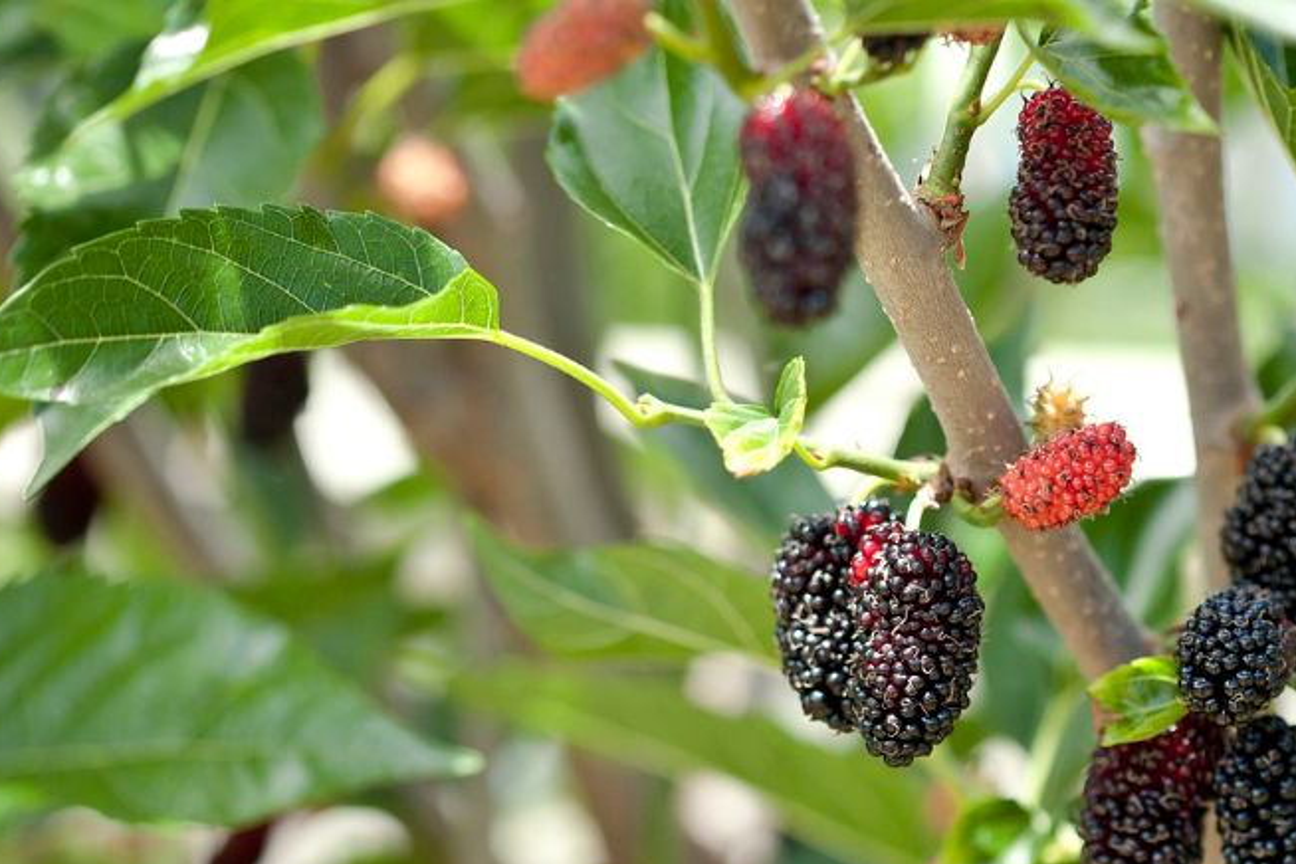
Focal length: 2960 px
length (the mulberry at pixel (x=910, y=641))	23 millimetres.
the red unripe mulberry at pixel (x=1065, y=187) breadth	11 millimetres.
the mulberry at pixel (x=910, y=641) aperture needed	12 millimetres.
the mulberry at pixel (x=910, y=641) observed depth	295 millimetres.
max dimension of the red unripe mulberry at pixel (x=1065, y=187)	20 millimetres.
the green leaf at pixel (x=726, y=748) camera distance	452 millimetres.
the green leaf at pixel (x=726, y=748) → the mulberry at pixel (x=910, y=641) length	162 millimetres.
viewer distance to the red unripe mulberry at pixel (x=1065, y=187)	301 millimetres.
